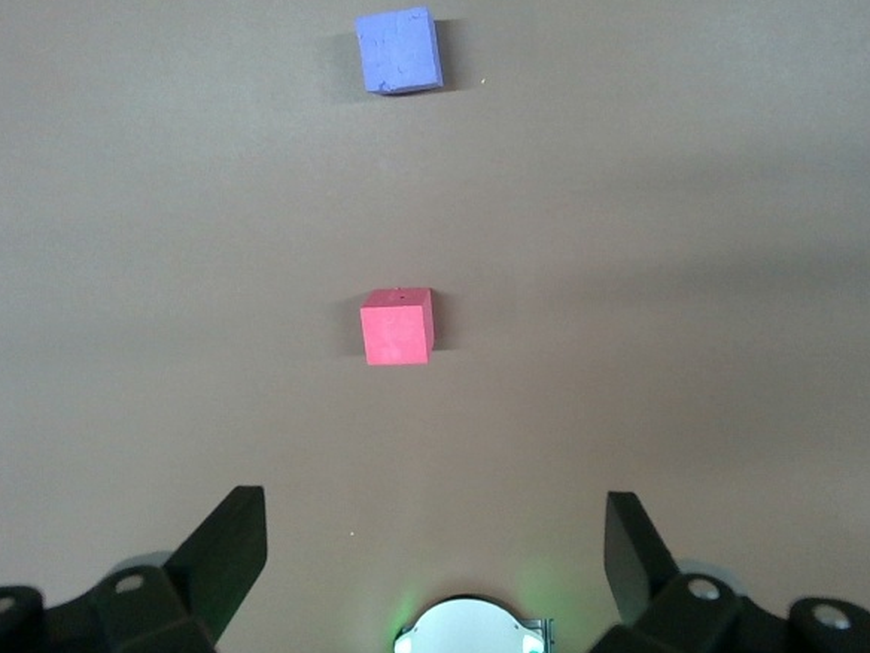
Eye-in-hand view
Q1. How big is the sideways gap from the hand to the small pinkish-red foam cube located at <397, 315>, and which way in cm? No need to be exact.
A1. 6 cm to the left

Q2. How should the TCP move vertically in its camera image, up or down, to point straight at the small pinkish-red foam cube located at <397, 315>?
A2. Up

Q3. Along the gripper's forward direction, how far do the fingertips have left to the small pinkish-red foam cube located at <397, 315> in cm? No need to be exact.
A3. 38 cm

